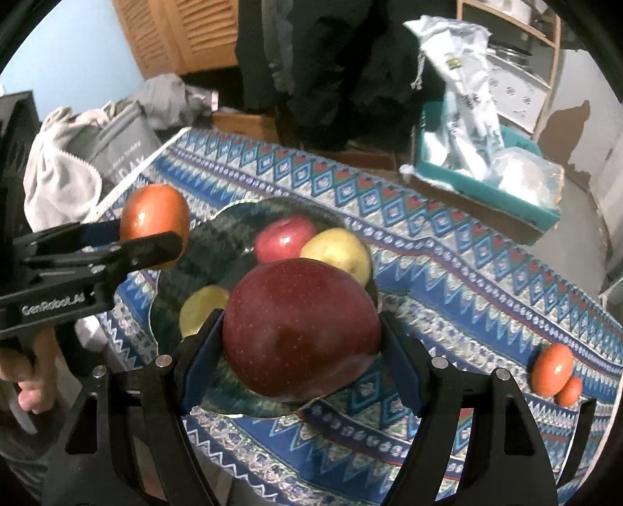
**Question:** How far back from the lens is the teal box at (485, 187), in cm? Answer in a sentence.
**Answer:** The camera sees the teal box at (485, 187) at a depth of 32.7 cm.

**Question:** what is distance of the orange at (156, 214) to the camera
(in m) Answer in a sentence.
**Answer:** The orange at (156, 214) appears at a camera distance of 0.134 m.

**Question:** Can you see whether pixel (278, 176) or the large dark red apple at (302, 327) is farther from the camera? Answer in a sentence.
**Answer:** Between pixel (278, 176) and the large dark red apple at (302, 327), the greater distance from the camera belongs to pixel (278, 176).

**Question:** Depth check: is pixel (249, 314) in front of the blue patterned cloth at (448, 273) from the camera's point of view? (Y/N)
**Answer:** Y

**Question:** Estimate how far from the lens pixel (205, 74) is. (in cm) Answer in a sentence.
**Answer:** The estimated depth of pixel (205, 74) from the camera is 73.6 cm.

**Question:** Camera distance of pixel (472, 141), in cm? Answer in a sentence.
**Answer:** In this image, the depth of pixel (472, 141) is roughly 35.7 cm.

